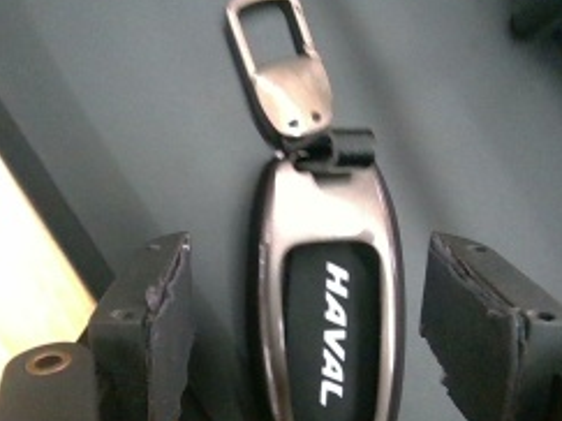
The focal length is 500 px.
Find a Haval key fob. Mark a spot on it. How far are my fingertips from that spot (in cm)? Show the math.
Where the fingertips would meet: at (304, 271), depth ~ 11.2 cm
Haval key fob: at (329, 271), depth ~ 11.8 cm
Ahead = object depth - fingertip depth = 11.8 - 11.2 = 0.6 cm
Right of the fingertips ~ 0.6 cm
Down from the fingertips ~ 0.0 cm
Total distance = sqrt(ahead**2 + right**2 + down**2) = sqrt(0.6**2 + 0.6**2 + 0.0**2) = 0.8 cm
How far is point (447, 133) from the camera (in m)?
0.149
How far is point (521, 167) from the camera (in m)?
0.151
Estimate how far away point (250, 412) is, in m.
0.142
